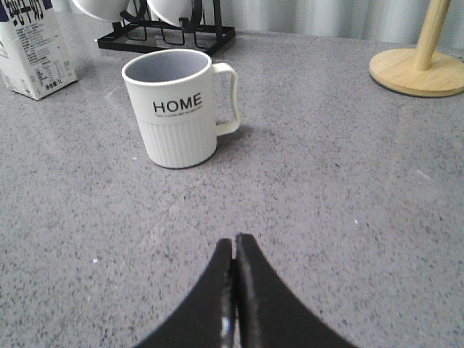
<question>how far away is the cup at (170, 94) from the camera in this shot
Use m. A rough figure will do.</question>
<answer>0.29m</answer>
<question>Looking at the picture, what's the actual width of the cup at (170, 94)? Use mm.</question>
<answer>99mm</answer>
